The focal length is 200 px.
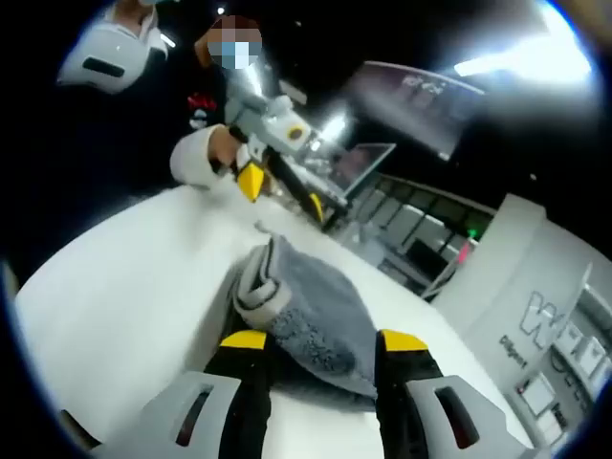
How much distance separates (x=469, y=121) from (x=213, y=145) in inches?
27.98

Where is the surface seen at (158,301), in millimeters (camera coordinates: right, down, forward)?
(-131, 53, 121)

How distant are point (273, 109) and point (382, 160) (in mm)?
395

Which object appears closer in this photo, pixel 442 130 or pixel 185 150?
pixel 185 150

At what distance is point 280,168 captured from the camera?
1.098ft

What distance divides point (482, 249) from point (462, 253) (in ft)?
1.050

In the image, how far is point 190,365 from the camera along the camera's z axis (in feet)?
0.333

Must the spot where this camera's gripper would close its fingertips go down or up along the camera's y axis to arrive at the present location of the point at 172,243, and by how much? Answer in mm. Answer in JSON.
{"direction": "up", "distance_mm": 48}

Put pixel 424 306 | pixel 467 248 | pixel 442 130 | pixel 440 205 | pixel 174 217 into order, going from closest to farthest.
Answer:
pixel 174 217, pixel 442 130, pixel 424 306, pixel 467 248, pixel 440 205

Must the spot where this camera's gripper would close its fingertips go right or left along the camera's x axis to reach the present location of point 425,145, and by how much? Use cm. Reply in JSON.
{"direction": "right", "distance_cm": 32.5}

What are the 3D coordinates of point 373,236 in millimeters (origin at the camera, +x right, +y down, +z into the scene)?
(680, -4, 2455)

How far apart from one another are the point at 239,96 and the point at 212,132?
4.669m

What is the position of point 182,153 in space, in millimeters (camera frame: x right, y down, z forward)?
(-248, -152, 284)

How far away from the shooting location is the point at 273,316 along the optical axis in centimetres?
12.9

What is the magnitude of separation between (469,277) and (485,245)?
51.6 centimetres

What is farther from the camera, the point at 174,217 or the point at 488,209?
the point at 488,209

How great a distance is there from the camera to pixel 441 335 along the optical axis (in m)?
0.591

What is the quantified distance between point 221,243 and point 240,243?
0.041 m

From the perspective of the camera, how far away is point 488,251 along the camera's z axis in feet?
6.589

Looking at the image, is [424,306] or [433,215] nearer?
[424,306]

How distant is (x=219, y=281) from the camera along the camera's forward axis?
0.198 meters

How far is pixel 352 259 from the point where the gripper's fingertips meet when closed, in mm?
561

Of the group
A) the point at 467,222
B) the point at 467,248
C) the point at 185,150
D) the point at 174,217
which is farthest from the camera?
the point at 467,222

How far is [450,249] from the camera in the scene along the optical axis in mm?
3286

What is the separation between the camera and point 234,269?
234mm

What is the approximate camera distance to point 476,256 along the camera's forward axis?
7.010 feet

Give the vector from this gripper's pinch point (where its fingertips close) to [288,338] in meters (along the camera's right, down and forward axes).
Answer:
(-0.033, 0.016, 0.002)
